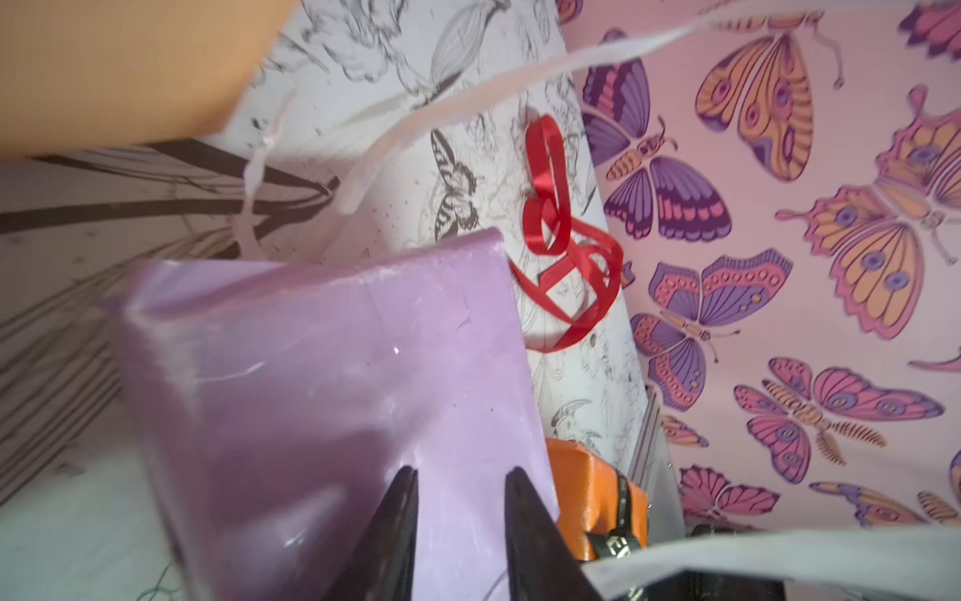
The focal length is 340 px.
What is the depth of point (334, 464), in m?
0.088
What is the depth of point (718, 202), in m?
0.485
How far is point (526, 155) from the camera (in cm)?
36.5
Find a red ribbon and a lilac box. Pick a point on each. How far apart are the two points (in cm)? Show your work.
Red ribbon: at (548, 186), depth ≈ 35.6 cm
Lilac box: at (305, 378), depth ≈ 8.4 cm
Difference across the image ≈ 18.1 cm
Depth difference = 35.6 − 8.4 = 27.2 cm
Straight-line distance = √(difference across the image² + depth difference²) = √(18.1² + 27.2²) = 32.7 cm
